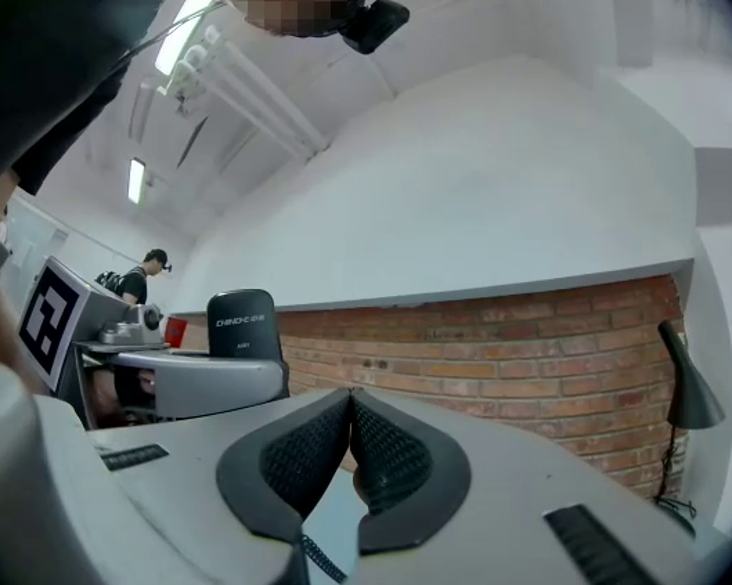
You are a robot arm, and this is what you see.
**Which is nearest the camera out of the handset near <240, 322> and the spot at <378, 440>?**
The spot at <378, 440>

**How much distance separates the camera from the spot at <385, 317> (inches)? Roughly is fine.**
33 inches

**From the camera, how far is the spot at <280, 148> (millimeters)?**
1691 millimeters

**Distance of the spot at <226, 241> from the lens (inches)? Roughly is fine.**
79 inches

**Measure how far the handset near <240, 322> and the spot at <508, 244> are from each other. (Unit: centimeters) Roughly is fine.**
68 centimeters

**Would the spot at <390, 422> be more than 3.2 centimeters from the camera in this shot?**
Yes

